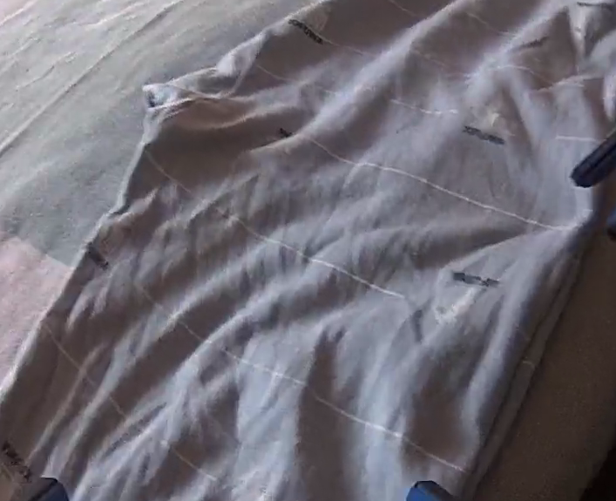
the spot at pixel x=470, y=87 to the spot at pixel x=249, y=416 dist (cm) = 19.0
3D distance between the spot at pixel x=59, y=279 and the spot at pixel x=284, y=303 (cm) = 11.0
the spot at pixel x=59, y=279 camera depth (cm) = 27.6
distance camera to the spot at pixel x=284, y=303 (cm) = 23.6
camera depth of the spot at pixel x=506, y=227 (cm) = 24.4
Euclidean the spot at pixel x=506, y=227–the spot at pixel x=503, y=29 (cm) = 14.7
